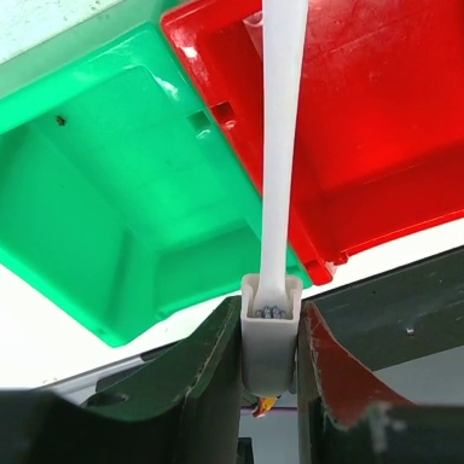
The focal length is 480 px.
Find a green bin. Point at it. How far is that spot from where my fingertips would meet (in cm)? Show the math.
Where the fingertips would meet: pixel (270, 310), depth ≈ 14.9 cm
Green bin: pixel (86, 166), depth ≈ 26.6 cm
Forward = object depth − fingertip depth = 26.6 − 14.9 = 11.7 cm
Right of the fingertips ≈ -10.7 cm
Down from the fingertips ≈ -6.7 cm
Straight-line distance = √(forward² + right² + down²) = √(11.7² + (-10.7)² + (-6.7)²) = 17.2 cm
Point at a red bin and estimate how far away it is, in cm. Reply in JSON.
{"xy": [435, 92], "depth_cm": 24.7}
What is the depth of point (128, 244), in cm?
29.5
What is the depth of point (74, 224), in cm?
25.2
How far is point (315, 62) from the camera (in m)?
0.232
